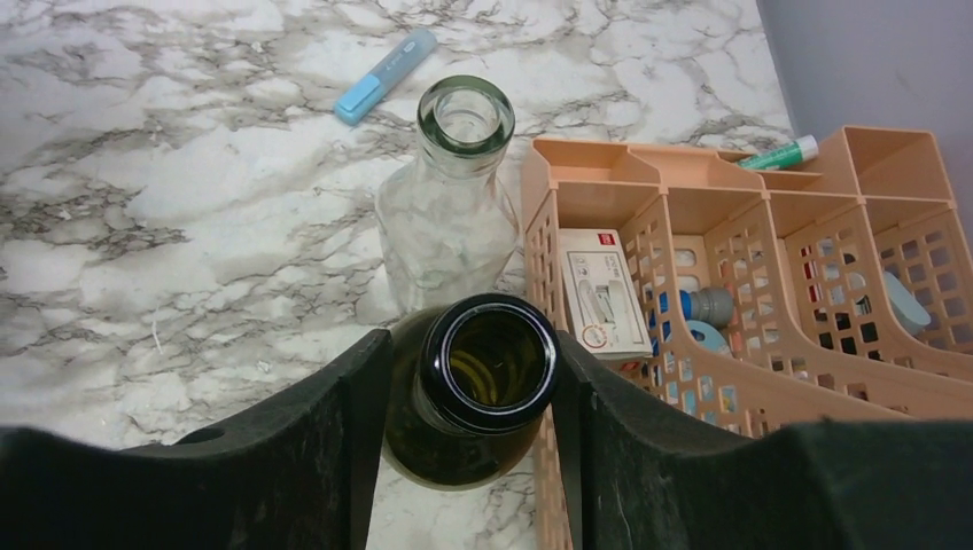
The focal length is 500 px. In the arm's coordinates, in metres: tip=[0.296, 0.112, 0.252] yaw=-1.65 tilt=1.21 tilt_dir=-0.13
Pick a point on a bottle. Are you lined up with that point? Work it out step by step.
Bottle: pixel (444, 205)
Going straight down, the gripper lands at: (445, 406)
Gap right in the image: about -0.009 m
Gap up in the image: about 0.058 m
Image right, in the arm's axes = (cos(yaw), sin(yaw)) = (cos(-1.65), sin(-1.65)) = (-0.079, -0.997)
Image up, in the arm's axes = (-sin(yaw), cos(yaw)) = (0.997, -0.079)
Move = gap right * image right + gap up * image up = -0.009 * (-0.079, -0.997) + 0.058 * (0.997, -0.079) = (0.059, 0.004) m
Goal = tip + move = (0.296, 0.112) + (0.059, 0.004) = (0.355, 0.116) m
Length of the move = sqrt(0.059^2 + 0.004^2) = 0.059 m
Lined up (within 0.02 m)? 0.059 >= 0.02, so no
